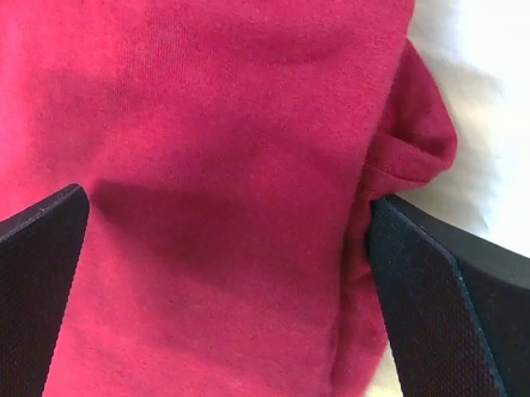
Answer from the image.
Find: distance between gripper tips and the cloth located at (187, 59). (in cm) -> 4 centimeters
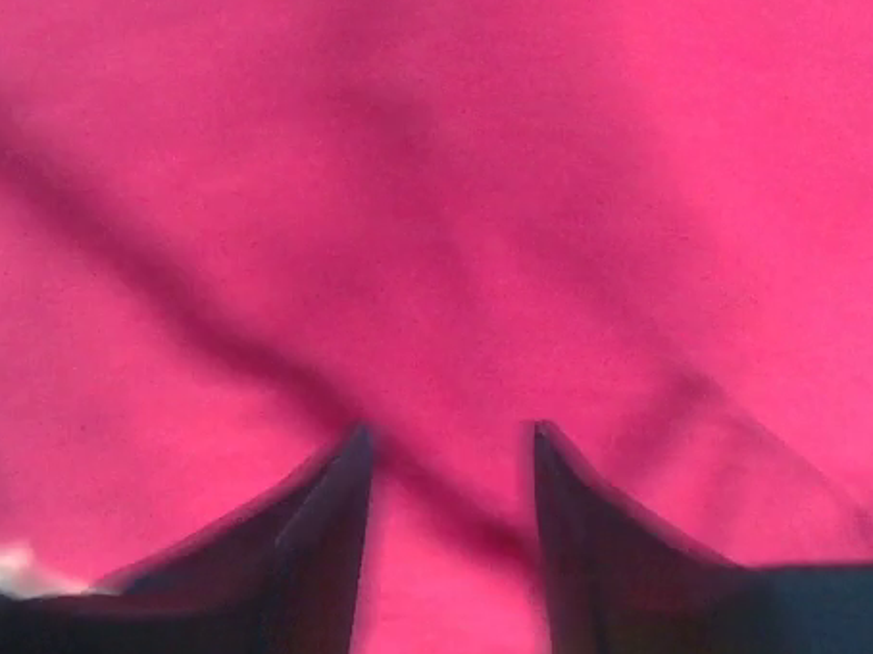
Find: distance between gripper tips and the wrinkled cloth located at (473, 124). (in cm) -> 6 centimeters
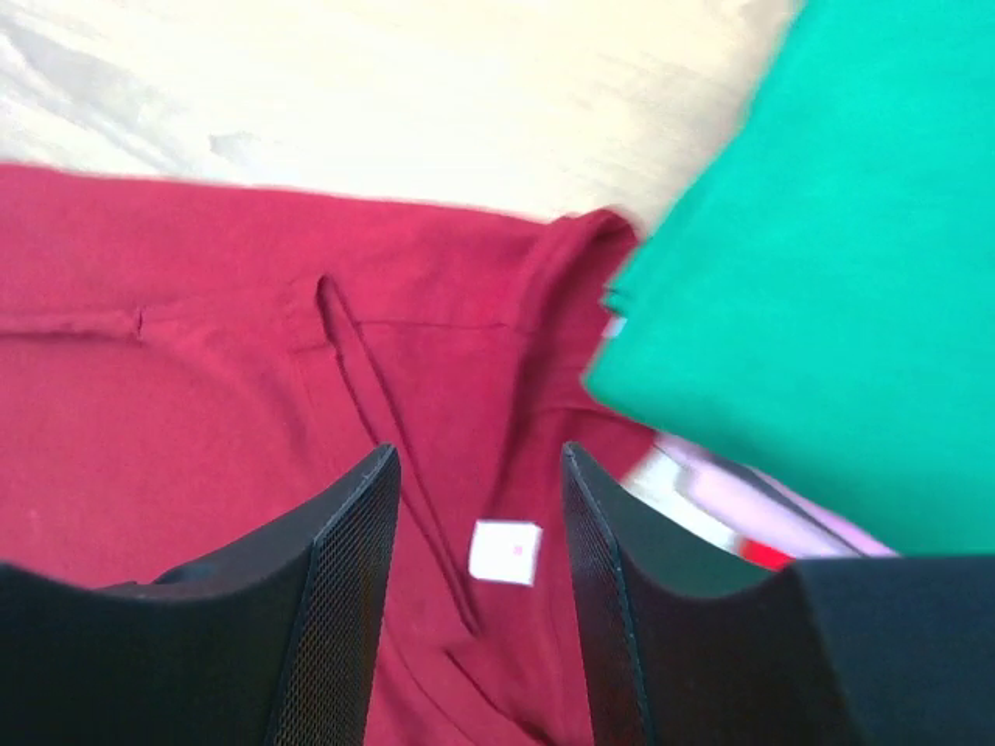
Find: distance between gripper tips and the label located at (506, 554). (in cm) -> 13 centimeters
